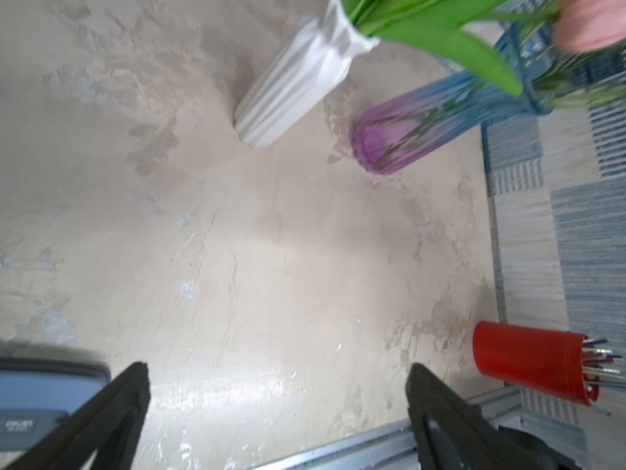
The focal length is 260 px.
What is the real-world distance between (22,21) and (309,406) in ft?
1.599

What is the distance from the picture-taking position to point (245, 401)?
0.956 feet

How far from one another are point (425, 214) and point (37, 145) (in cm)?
59.6

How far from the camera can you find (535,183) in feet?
2.441

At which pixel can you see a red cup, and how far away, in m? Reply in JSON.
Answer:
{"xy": [527, 362], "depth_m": 0.544}

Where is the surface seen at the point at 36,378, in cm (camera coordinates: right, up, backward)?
(-20.9, -10.2, -17.6)

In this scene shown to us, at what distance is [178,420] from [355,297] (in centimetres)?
26.9

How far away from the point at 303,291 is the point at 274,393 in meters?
0.118

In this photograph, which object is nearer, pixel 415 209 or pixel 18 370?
pixel 18 370

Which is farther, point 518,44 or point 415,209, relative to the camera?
point 415,209

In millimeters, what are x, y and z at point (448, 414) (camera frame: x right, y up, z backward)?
(40, -51, -86)

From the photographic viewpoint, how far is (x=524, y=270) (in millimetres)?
736

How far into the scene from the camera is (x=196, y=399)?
260mm

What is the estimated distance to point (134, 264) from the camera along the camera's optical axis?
0.238 meters

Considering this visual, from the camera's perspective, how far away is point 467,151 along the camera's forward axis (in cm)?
72.6

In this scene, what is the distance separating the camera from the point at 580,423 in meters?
0.640

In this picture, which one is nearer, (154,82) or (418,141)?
(154,82)

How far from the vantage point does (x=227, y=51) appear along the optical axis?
1.078ft
